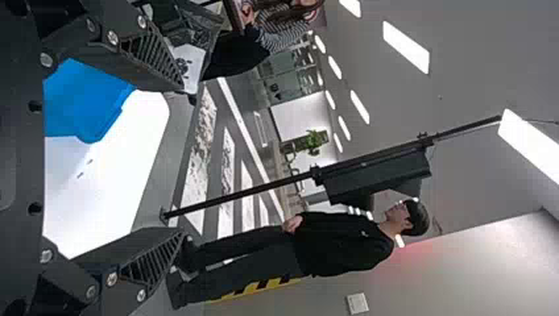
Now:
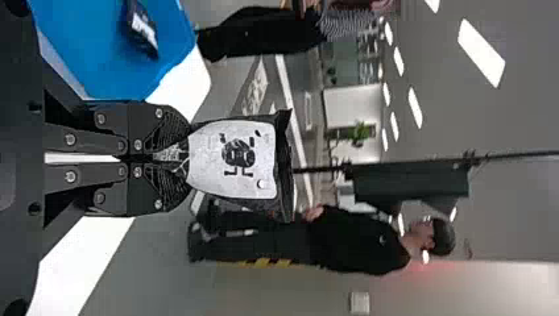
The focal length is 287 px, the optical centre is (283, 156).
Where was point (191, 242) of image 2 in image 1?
[171, 288]
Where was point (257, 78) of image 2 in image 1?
[205, 105]
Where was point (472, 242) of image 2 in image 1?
[439, 220]
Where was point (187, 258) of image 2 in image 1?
[171, 306]
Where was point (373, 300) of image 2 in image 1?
[369, 296]
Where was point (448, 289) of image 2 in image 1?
[434, 266]
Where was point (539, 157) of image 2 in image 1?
[479, 126]
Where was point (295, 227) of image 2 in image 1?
[279, 243]
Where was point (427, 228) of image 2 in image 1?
[402, 211]
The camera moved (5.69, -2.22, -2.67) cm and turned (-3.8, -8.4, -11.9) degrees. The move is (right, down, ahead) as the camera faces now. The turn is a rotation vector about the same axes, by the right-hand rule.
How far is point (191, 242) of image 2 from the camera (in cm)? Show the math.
Same point in image 1: (171, 288)
Lens distortion: small
Corrected for the turn = (171, 288) rotated by (3.8, 8.4, 11.9) degrees = (198, 240)
Disparity in x = 198 - 191 = 7 px, too small to triangulate
Depth by eye: about 202.8 cm
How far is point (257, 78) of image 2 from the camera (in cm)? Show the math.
Same point in image 1: (205, 105)
Lens distortion: small
Corrected for the turn = (205, 105) rotated by (3.8, 8.4, 11.9) degrees = (262, 76)
Disparity in x = 262 - 257 = 5 px, too small to triangulate
Depth by eye: about 383.1 cm
